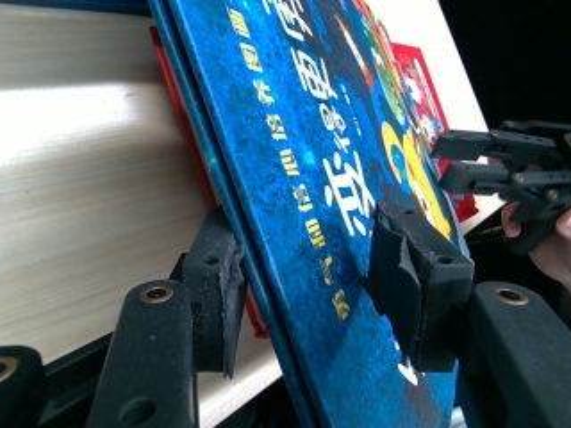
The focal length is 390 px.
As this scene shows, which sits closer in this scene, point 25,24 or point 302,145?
point 302,145

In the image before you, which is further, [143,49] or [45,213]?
[143,49]

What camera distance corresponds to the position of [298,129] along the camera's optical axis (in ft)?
0.396

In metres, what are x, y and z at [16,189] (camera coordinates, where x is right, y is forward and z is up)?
(-0.117, 0.165, 0.011)

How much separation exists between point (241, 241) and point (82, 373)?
0.127ft

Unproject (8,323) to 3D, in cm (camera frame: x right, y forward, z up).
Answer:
(-11.1, 15.2, -4.4)

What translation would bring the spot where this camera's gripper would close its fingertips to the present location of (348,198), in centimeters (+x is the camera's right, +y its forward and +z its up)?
(1.6, 2.7, 1.3)

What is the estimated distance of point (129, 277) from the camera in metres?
0.186

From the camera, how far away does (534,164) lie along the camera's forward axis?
312 millimetres

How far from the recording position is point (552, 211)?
0.275 m

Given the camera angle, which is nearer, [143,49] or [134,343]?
[134,343]

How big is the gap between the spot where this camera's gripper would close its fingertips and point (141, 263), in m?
0.113

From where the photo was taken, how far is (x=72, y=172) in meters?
0.181

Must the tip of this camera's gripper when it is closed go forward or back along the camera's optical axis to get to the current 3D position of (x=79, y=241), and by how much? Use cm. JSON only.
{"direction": "forward", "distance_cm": 6.2}

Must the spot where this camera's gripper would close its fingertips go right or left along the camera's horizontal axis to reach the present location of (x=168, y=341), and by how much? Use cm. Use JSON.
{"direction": "left", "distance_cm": 2.5}

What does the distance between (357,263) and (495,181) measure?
0.198 metres

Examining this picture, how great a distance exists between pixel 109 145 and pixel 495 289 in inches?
7.31

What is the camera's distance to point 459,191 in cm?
27.9

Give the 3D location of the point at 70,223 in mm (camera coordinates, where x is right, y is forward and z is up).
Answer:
(-99, 176, -4)

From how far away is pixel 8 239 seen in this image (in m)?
0.159

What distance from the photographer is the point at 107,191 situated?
0.624ft

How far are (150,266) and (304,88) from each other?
117 mm

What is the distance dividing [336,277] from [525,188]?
0.224m

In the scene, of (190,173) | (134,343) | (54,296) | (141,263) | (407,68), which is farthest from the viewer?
(407,68)

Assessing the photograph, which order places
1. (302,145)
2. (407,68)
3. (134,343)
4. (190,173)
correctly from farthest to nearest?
(407,68) > (190,173) > (302,145) > (134,343)

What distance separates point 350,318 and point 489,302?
40mm

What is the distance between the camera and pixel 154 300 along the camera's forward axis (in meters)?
0.068
